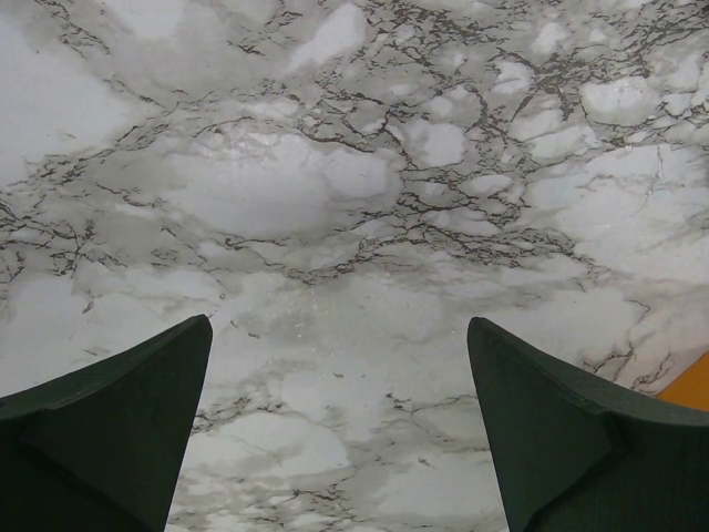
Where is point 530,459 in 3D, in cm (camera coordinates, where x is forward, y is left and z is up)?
(9.7, -3.9, -4.2)

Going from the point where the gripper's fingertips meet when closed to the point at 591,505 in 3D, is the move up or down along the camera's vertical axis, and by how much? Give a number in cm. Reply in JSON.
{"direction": "down", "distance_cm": 2.1}

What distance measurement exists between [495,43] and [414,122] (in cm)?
5.2

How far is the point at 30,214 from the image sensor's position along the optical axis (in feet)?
0.726

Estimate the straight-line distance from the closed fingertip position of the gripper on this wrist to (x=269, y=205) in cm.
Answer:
10.0

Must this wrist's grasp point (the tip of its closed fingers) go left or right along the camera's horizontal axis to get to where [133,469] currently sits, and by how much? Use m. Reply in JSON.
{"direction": "left", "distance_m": 0.045}

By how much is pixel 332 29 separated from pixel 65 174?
0.150 m

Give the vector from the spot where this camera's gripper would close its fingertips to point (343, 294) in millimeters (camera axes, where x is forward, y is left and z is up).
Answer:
(91, 1, 6)

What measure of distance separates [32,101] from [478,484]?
33.2 centimetres

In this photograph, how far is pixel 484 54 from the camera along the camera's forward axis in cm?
20.6

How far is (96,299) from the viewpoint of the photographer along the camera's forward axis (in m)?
0.236

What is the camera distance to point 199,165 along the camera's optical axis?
0.712 feet

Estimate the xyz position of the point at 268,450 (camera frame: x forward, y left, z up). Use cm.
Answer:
(27.0, 5.6, -11.2)

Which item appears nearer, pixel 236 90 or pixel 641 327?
pixel 236 90

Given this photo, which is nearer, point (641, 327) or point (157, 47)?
point (157, 47)

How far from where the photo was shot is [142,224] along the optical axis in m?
0.225

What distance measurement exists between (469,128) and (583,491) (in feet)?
0.589

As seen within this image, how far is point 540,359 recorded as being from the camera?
10.3 centimetres

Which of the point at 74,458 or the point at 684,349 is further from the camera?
the point at 684,349

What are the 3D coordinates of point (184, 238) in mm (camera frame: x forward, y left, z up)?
(228, 91, 17)

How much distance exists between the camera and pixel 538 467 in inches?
3.64

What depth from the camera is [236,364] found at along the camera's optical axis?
0.823ft

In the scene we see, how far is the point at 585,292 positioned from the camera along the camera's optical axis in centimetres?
24.5

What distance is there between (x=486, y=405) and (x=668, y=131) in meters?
0.187

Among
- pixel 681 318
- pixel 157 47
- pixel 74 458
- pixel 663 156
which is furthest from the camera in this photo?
pixel 681 318

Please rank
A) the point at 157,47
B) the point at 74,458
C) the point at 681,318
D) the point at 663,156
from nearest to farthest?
the point at 74,458
the point at 157,47
the point at 663,156
the point at 681,318

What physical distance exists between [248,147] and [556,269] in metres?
0.177
